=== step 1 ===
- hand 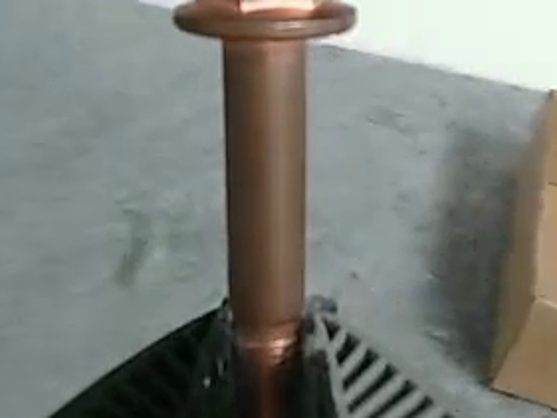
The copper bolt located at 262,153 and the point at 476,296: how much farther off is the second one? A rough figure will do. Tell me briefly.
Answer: Estimated 28cm.
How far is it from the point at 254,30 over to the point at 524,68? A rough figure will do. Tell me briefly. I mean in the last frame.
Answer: Best guess: 45cm.
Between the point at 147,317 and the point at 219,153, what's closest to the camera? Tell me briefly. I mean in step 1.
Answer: the point at 147,317
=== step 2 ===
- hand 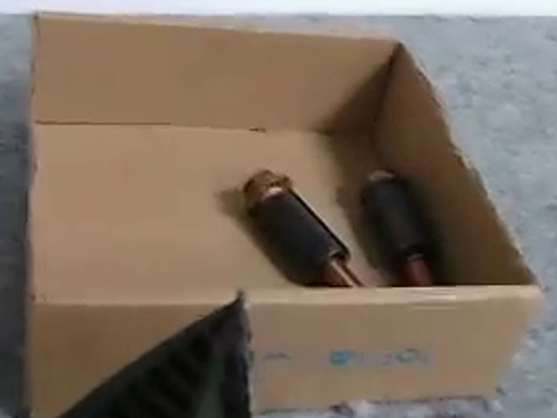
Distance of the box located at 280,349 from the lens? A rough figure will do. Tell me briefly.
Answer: About 26cm.
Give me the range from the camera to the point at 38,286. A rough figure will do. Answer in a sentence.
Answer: I'd estimate 23cm.
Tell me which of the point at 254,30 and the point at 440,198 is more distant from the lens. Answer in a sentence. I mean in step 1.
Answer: The point at 440,198 lies farther out.
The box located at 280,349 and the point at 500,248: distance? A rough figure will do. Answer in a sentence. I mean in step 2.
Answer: It's about 9cm.
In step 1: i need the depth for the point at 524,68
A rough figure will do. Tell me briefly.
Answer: Maybe 52cm.
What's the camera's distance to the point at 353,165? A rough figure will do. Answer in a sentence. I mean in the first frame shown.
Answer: I'd say 44cm.
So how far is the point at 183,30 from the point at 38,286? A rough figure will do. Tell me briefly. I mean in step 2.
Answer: 15cm
